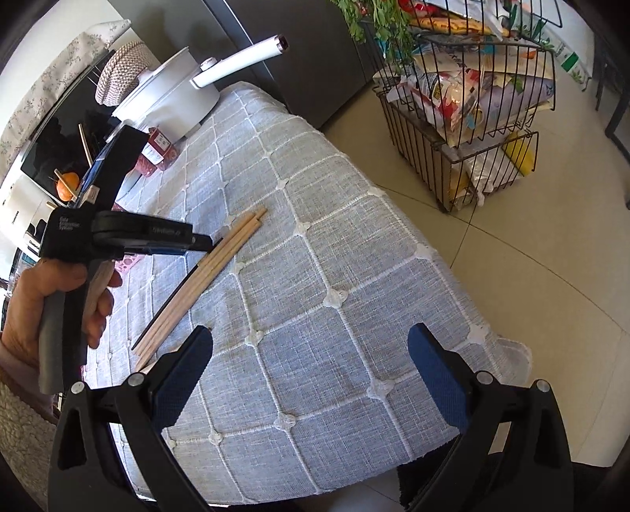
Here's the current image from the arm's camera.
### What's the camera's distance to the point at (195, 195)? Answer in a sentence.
In camera coordinates, the point at (195, 195) has a depth of 32.0 cm.

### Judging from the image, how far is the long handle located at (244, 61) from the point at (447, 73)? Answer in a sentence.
The actual distance between the long handle located at (244, 61) and the point at (447, 73) is close to 34.7 cm.

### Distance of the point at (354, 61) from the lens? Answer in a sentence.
Relative to the camera, the point at (354, 61) sits at a depth of 65.7 cm.

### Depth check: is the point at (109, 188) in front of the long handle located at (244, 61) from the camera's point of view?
yes

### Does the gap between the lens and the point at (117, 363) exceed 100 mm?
yes

